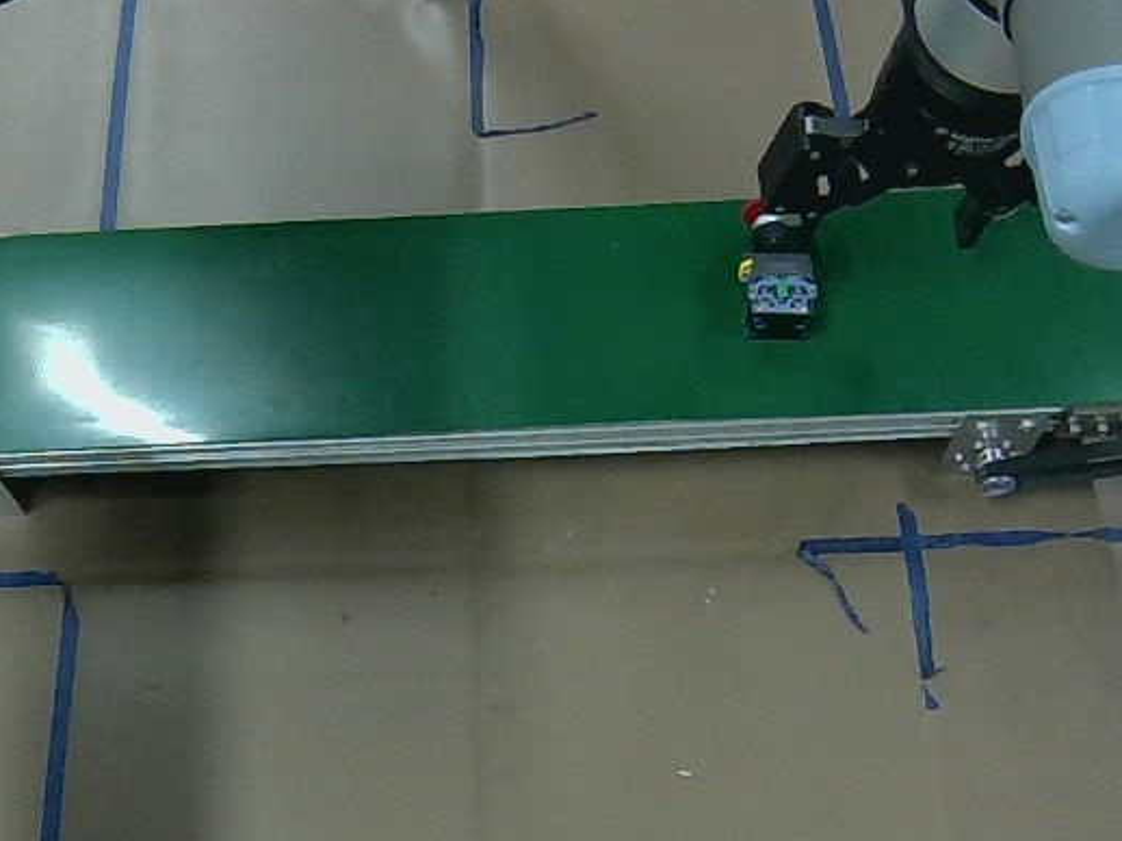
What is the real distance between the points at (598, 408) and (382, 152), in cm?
28.5
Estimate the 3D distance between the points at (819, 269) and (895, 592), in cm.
18.9
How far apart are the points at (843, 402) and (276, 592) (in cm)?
33.9
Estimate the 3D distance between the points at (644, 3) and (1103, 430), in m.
0.44
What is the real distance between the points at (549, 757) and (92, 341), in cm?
35.7
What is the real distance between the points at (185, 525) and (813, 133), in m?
0.42
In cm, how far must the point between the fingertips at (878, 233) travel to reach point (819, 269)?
5.2
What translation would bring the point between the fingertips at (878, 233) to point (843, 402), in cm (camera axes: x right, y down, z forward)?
-1.4, 8.9, 2.0
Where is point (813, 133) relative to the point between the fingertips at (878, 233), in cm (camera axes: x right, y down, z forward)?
-5.9, -2.3, -10.2
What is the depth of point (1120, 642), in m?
0.84
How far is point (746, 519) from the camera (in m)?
0.89
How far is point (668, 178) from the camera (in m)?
0.99
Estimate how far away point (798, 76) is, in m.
1.02
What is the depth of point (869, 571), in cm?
86.8
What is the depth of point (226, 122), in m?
1.04
